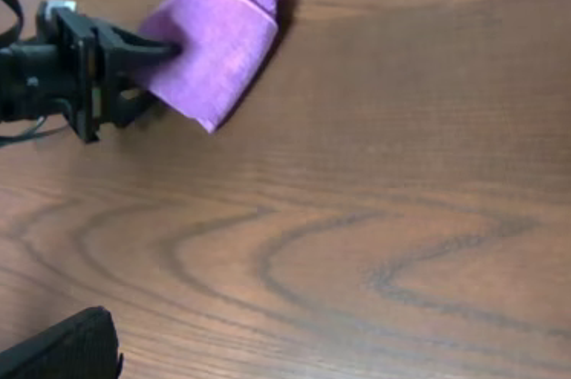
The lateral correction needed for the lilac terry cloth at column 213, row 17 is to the left.
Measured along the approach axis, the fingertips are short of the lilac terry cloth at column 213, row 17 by 38cm.
